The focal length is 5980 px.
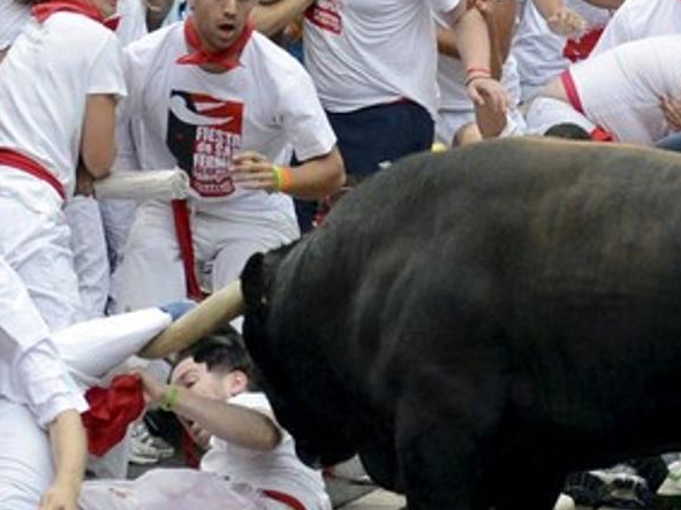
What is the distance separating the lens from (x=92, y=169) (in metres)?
20.5

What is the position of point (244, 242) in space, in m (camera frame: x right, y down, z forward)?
(-0.34, -0.05, 21.44)

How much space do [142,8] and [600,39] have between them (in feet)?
10.4

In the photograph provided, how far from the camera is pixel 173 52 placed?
2131 cm

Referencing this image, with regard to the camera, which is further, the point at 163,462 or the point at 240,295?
the point at 163,462

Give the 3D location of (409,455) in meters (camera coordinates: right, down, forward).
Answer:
(0.19, 0.55, 16.32)

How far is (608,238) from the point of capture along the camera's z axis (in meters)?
15.7

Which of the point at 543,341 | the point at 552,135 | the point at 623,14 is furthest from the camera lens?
the point at 623,14

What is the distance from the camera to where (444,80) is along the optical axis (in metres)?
25.4

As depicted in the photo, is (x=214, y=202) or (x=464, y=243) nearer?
(x=464, y=243)

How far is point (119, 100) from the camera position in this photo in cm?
2049

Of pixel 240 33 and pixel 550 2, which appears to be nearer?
pixel 240 33

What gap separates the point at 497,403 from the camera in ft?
52.7

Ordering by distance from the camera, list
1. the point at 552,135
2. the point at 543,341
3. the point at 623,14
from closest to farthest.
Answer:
the point at 543,341, the point at 552,135, the point at 623,14

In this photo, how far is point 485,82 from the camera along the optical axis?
23339 mm

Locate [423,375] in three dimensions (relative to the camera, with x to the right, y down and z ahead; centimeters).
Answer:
(22, 33, 1616)

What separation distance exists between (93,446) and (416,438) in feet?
5.47

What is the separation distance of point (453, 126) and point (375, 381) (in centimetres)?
904

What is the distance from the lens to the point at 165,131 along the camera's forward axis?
69.9 ft

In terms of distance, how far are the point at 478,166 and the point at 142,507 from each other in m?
1.62

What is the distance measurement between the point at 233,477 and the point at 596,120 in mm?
6011

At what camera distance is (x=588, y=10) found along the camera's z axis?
28.2 m

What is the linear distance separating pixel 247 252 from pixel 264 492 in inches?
165
